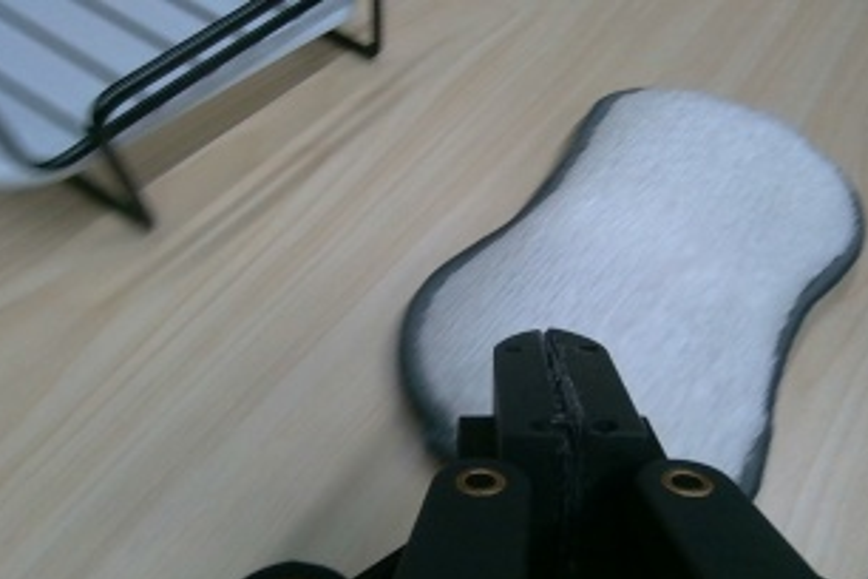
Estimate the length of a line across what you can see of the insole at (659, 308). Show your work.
Real span ≈ 9.5 cm
Endpoints: (489, 236), (784, 362)
Span in the image = √((784 - 489)² + (362 - 236)²) = 321 px
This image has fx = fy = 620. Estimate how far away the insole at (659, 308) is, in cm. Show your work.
Distance = focal length · real span / span in the image = 620 · 9.5 / 321 = 18.3 cm
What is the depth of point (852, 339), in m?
0.192
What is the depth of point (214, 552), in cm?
13.8
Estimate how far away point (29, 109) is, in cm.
15.4
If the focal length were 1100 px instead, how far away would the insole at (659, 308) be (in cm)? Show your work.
Distance = focal length · real span / span in the image = 1100 · 9.5 / 321 = 32.6 cm
